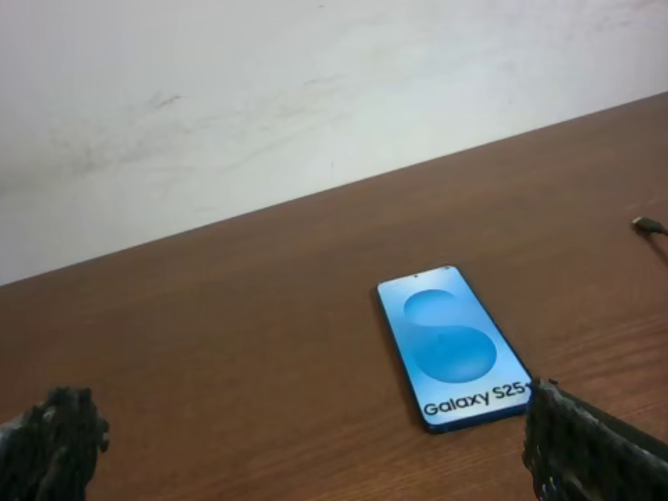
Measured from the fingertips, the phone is 236 millimeters away.
